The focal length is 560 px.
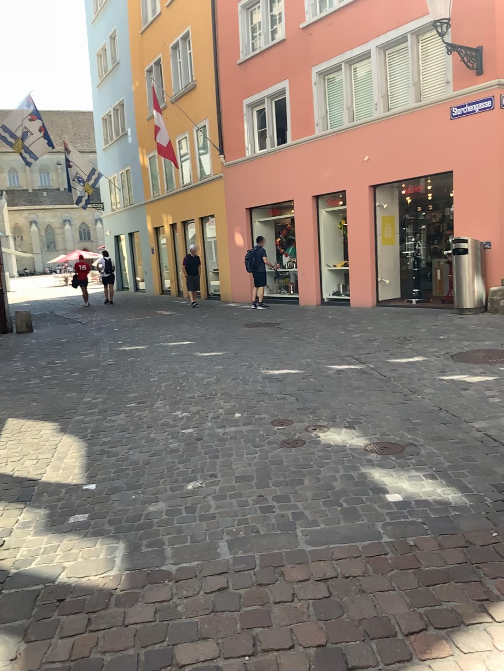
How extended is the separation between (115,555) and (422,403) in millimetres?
2837

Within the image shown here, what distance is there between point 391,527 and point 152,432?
7.21ft

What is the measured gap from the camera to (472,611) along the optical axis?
76.8 inches

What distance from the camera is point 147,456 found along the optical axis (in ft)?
12.3

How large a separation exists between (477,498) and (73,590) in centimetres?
196

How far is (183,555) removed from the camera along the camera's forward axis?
244cm

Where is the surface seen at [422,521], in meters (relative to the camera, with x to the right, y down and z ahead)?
(0.79, 0.88, 2.61)

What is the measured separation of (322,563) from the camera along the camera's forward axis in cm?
231

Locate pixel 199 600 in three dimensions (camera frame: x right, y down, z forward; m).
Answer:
(-0.20, 1.01, 2.12)

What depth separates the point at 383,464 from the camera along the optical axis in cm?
331

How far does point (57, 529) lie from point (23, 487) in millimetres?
716

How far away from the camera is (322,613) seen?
77.9 inches

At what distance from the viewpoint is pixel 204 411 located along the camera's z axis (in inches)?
187

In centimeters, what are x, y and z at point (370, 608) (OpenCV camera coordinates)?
(42, 98, 199)

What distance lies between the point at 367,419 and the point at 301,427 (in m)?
0.50

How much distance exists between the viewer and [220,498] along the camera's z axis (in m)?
2.99

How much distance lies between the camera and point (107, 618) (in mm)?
2064
